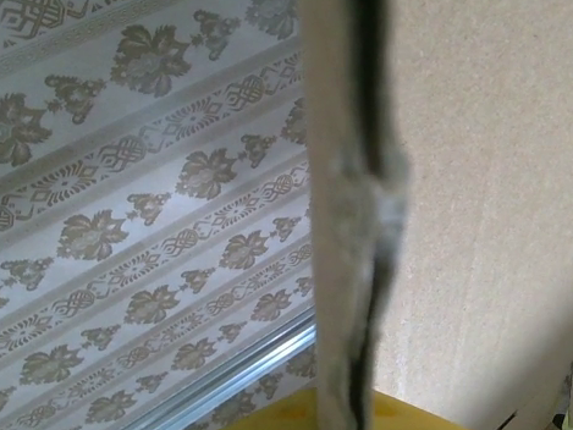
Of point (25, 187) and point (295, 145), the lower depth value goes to point (25, 187).
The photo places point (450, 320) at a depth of 15.4 cm.
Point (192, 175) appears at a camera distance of 53.4 cm.
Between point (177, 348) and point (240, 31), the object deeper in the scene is point (177, 348).
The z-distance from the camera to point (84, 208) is 49.5 cm.
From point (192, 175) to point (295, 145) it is 12.8 cm.
